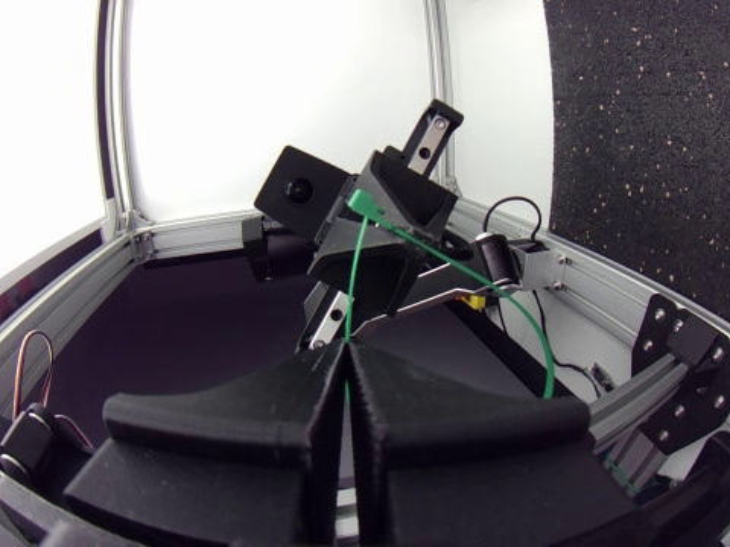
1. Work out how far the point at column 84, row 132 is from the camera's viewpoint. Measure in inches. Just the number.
19
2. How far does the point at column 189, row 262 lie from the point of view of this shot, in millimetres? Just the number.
2762
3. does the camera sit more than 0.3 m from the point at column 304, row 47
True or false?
true
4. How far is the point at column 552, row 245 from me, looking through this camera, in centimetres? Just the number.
45
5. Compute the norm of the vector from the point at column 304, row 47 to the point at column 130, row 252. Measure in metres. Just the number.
0.59
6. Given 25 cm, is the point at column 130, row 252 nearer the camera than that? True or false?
false
